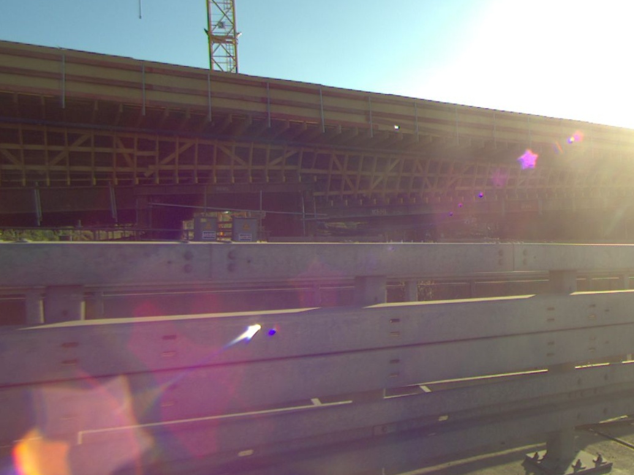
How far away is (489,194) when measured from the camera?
25873mm

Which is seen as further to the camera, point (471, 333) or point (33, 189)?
point (33, 189)

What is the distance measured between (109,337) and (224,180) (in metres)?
14.5

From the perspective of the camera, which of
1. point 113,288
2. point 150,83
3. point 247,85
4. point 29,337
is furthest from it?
point 247,85

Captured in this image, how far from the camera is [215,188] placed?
837 inches

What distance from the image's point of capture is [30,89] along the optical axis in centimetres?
1717

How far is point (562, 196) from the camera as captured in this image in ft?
90.1

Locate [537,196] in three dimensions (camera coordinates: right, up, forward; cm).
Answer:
(1012, 183, 2653)

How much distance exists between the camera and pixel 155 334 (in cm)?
748

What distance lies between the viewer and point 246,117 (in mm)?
19052

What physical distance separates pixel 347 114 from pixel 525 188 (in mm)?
10899

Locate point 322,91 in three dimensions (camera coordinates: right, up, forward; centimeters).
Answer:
(23, 468, 2022)

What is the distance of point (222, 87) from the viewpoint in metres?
18.9

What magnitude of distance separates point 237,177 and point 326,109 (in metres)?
4.34

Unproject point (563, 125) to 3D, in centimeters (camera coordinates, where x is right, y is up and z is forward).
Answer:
(1044, 460, 2432)

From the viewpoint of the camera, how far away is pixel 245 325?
2555 millimetres

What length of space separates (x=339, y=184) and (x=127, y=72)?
27.5ft

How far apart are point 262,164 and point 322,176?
4347 mm

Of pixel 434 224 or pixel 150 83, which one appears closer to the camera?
pixel 150 83

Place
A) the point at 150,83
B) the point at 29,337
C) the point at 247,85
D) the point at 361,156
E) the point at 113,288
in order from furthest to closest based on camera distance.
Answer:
1. the point at 361,156
2. the point at 247,85
3. the point at 150,83
4. the point at 29,337
5. the point at 113,288

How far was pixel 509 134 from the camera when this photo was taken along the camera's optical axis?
76.0 feet

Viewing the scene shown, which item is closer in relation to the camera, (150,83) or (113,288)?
(113,288)

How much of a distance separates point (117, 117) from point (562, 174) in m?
19.0
